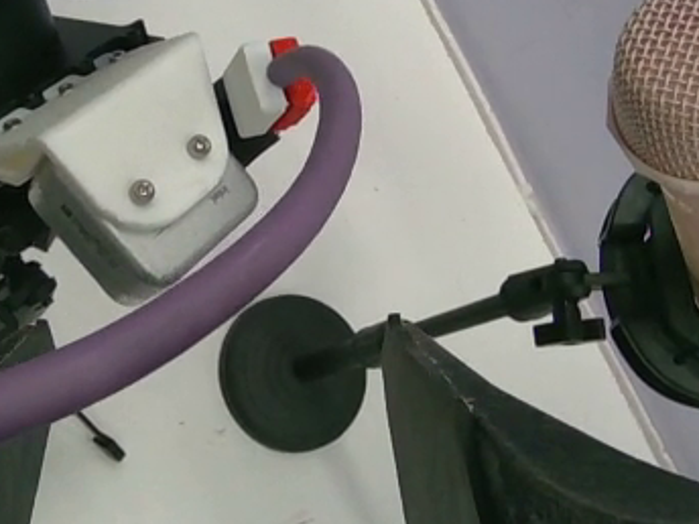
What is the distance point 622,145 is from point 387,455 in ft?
1.363

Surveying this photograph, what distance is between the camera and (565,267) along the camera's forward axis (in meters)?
0.341

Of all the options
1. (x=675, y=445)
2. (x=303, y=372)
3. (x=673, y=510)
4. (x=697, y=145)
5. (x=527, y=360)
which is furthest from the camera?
(x=675, y=445)

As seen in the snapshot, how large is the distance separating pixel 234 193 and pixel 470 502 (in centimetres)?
11.3

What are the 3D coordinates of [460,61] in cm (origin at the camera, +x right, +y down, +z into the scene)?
(9.8, -18.0, 72.9)

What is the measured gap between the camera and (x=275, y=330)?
559 mm

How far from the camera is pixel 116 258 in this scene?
181 millimetres

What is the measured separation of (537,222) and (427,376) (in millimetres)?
629

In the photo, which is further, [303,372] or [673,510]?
[303,372]

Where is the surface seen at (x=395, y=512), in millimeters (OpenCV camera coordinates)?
(31, 179, 584)

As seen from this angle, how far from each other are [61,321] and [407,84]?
35.9 centimetres

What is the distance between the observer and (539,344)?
1.129 feet

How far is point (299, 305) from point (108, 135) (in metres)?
0.405

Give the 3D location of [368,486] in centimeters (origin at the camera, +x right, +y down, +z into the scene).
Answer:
(1.2, 16.0, 57.9)

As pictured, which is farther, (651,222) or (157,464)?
(157,464)

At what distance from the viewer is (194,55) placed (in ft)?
0.621

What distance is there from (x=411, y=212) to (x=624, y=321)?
336 mm

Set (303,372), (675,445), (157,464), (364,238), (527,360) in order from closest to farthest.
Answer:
(157,464)
(303,372)
(364,238)
(527,360)
(675,445)

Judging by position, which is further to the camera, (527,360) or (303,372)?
(527,360)

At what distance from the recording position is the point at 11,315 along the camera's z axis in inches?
12.14

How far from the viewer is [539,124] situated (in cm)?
71.3

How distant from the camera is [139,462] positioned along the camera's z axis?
504 millimetres

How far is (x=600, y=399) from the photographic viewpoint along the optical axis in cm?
70.7
